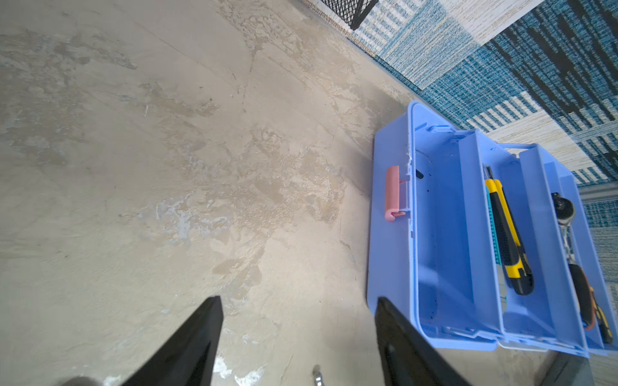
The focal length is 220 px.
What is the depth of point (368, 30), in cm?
39.3
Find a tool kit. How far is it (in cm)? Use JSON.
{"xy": [483, 261], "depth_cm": 24.5}
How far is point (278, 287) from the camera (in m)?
0.229
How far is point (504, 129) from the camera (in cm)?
50.3
